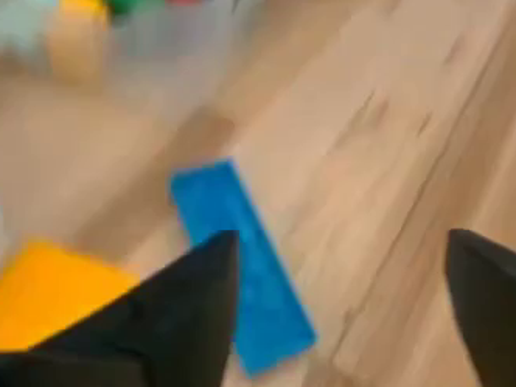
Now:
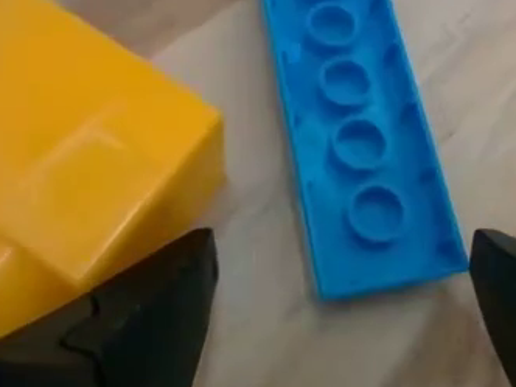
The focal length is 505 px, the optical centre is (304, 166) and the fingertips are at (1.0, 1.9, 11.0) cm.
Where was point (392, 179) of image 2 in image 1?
[271, 302]
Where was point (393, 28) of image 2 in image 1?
[257, 221]
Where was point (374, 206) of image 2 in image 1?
[264, 319]
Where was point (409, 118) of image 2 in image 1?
[274, 267]
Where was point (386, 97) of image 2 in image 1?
[259, 254]
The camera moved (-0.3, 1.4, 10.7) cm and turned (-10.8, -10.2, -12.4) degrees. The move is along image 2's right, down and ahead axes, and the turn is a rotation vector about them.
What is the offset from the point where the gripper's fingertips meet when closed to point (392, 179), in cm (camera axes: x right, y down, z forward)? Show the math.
Same point in image 1: (271, 302)
Lens distortion: small
With the camera's turn undone = (271, 302) rotated by (10.8, 10.2, 12.4) degrees = (343, 204)
Disparity in x = 343 − 392 = -49 px
Pixels from centre = 343 − 304 = 39 px
Depth = (focal length × move right − pixels from centre × move ahead) ÷ disparity = (505 × (-0.3) − 39 × 10.7) ÷ (-49) = (-151.5 − 417.3) ÷ (-49) = -568.8 ÷ (-49) = 11.6 cm
Right of the camera = (x − centre x) × depth ÷ focal length = (392 − 304) × 11.6 ÷ 505 = 2.0 cm
Down from the camera = (y − centre y) × depth ÷ focal length = (179 − 166) × 11.6 ÷ 505 = 0.3 cm
Offset = (right, down, depth) − fingertips = (2.0, 0.3, 11.6) − (1.0, 1.9, 11.0) = (1.0, -1.6, 0.6) cm
Would closing now pinch that exact spot? maybe
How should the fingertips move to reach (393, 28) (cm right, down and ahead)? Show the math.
Same point in image 1: (257, 221)
Lens distortion: small
With the camera's turn undone = (257, 221) rotated by (10.8, 10.2, 12.4) degrees = (346, 124)
Disparity in y = 124 − 28 = 96 px
Pixels from centre = 124 − 166 = -42 px
Depth = (focal length × move down − pixels from centre × move ahead) ÷ disparity = (505 × 1.4 − (-42) × 10.7) ÷ 96 = (707 − (-449.4)) ÷ 96 = 1156.4 ÷ 96 = 12.0 cm
Right of the camera = (x − centre x) × depth ÷ focal length = (393 − 304) × 12.0 ÷ 505 = 2.1 cm
Down from the camera = (y − centre y) × depth ÷ focal length = (28 − 166) × 12.0 ÷ 505 = -3.3 cm
Offset = (right, down, depth) − fingertips = (2.1, -3.3, 12.0) − (1.0, 1.9, 11.0) = (1.1, -5.2, 1.0) cm
Would closing now pinch that exact spot? no
